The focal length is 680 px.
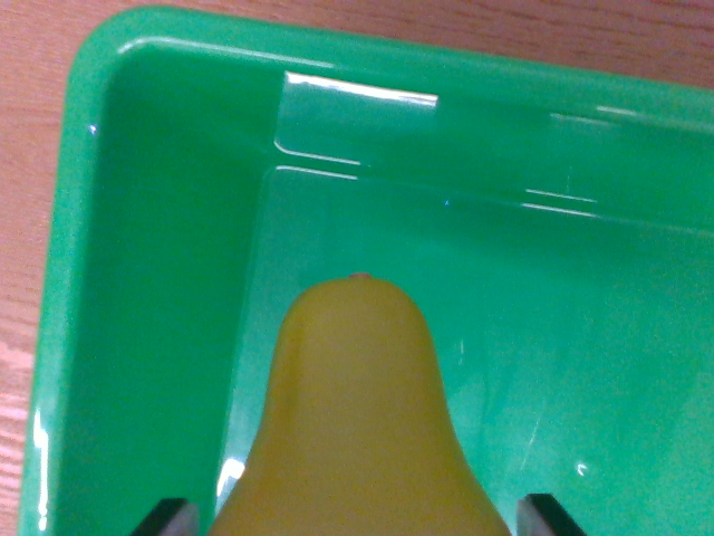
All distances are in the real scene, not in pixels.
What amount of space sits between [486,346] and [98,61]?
204 millimetres

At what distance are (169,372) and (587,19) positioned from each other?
227mm

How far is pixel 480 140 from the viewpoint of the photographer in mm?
223

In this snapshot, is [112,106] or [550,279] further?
[550,279]

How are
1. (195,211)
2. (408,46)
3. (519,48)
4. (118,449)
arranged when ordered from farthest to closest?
(519,48)
(195,211)
(118,449)
(408,46)

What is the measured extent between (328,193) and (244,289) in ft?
0.19

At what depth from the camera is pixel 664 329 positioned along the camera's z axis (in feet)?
1.01

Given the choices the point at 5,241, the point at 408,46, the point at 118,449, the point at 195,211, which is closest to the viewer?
the point at 408,46

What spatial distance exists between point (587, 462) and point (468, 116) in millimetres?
195

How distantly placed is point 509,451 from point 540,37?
18.7cm

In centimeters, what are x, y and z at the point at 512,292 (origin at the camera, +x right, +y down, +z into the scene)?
(6.8, 0.7, 30.9)

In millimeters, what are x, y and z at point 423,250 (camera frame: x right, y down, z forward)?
(28, -11, 308)

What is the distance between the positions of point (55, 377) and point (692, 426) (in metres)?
0.27

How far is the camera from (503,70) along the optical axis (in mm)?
172

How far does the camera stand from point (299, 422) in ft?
0.39

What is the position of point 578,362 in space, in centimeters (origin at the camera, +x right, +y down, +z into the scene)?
(9.8, 3.9, 31.2)

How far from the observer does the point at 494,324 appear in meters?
0.31

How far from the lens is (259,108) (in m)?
0.23

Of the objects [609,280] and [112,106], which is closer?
[112,106]

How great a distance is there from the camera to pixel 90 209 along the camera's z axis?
0.613ft

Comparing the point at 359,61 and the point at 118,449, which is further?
the point at 118,449

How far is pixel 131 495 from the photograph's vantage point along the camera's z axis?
0.805ft

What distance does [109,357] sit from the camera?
212 millimetres
